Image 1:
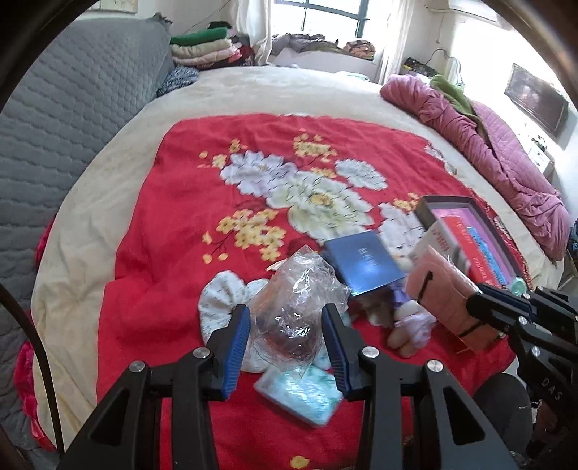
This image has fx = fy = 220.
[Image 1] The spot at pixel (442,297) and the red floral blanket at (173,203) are 37.2 centimeters apart.
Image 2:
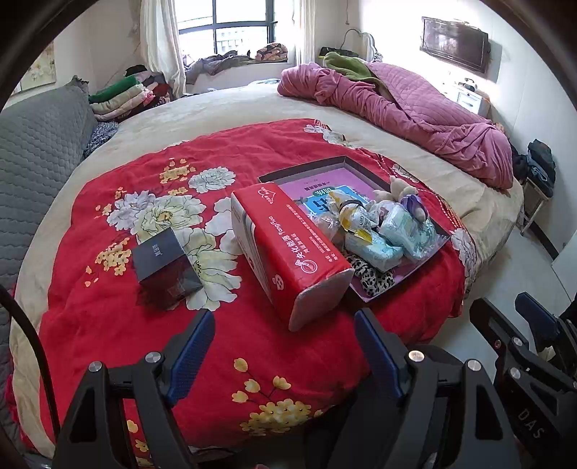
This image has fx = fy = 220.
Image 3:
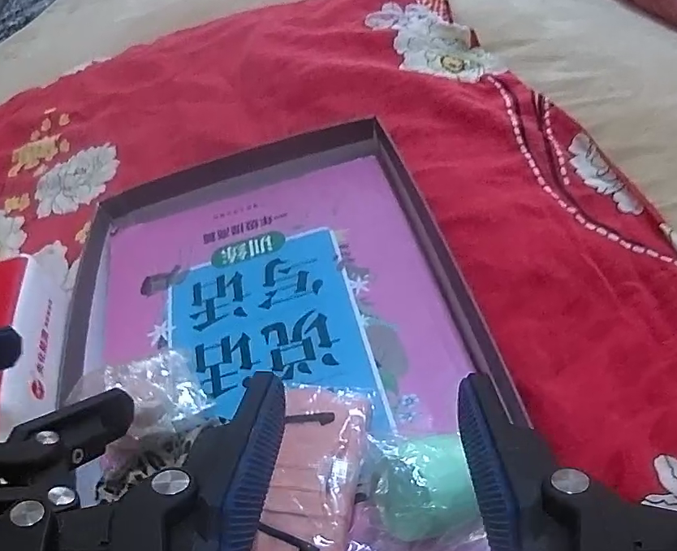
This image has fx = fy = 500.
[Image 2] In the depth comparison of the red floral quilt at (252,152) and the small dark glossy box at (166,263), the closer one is the small dark glossy box.
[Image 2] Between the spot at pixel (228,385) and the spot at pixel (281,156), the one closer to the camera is the spot at pixel (228,385).
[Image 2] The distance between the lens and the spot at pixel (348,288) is 25.9 centimeters.
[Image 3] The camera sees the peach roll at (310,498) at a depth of 19.9 centimeters.
